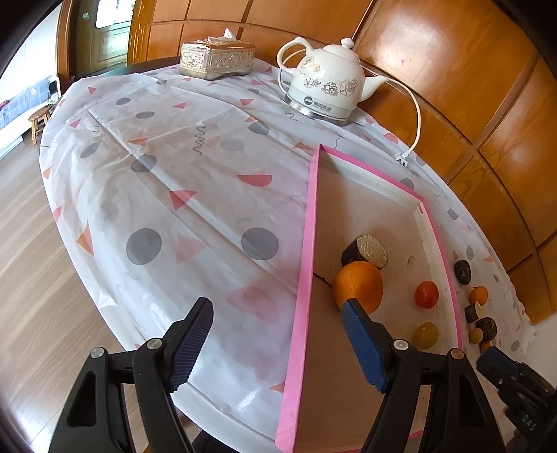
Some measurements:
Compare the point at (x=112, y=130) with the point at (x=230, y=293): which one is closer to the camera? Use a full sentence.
Weighing the point at (x=112, y=130) against the point at (x=230, y=293) for camera distance, the nearer is the point at (x=230, y=293).
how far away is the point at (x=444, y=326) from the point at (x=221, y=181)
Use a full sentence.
The distance of the point at (x=221, y=181) from the point at (x=444, y=326) is about 28.7 centimetres.
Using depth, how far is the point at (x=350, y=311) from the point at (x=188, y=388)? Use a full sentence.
Measured in 3D, the distance from the point at (x=350, y=311) to the point at (x=188, y=388) is 11.7 centimetres.
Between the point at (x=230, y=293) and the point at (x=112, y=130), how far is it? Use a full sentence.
The estimated distance from the point at (x=230, y=293) to the point at (x=112, y=130) is 27.5 centimetres.
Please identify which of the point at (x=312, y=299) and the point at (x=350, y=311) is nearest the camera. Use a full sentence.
For the point at (x=312, y=299) versus the point at (x=350, y=311), closer to the camera is the point at (x=350, y=311).
